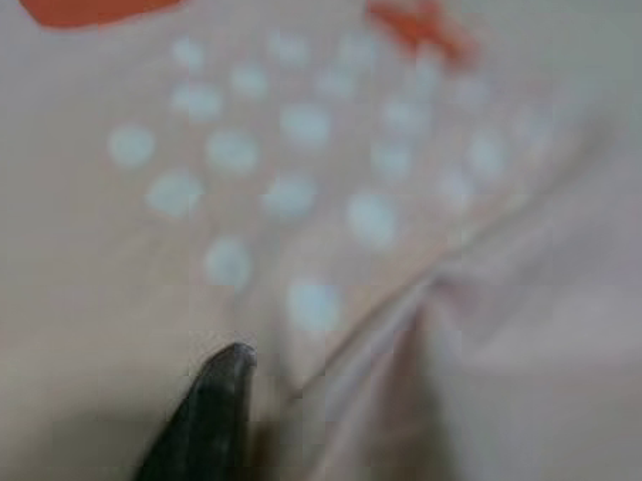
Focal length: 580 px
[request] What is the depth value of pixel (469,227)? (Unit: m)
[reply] 0.129
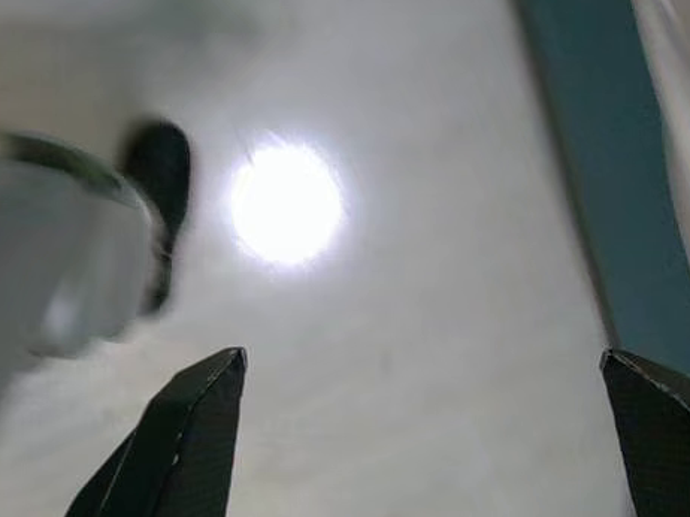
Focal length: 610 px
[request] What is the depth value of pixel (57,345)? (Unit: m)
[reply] 0.233
